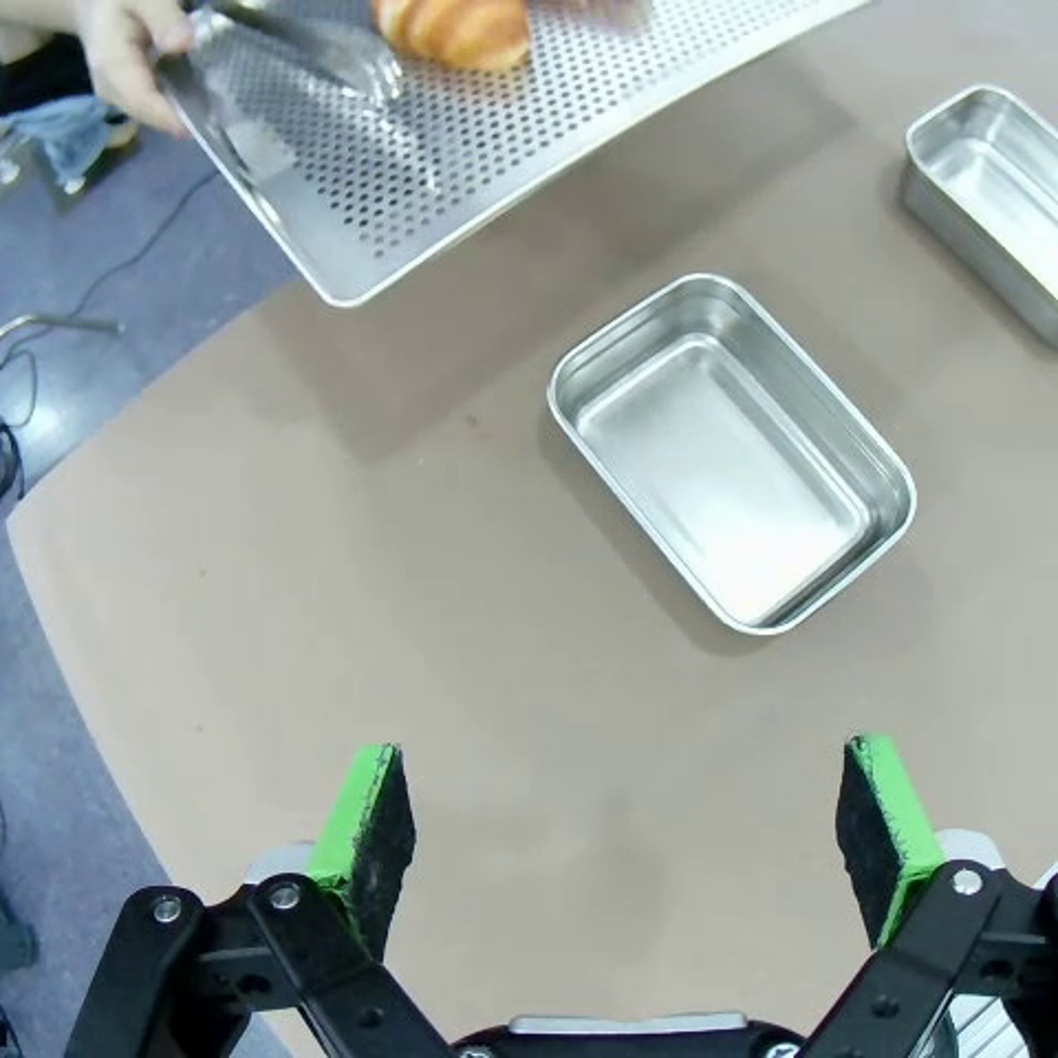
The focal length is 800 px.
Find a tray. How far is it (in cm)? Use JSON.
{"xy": [759, 479], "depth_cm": 44.8}
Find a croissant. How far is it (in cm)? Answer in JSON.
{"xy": [470, 34], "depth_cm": 33.0}
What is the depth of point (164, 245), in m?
1.534
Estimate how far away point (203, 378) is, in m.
0.482
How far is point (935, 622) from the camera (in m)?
0.425
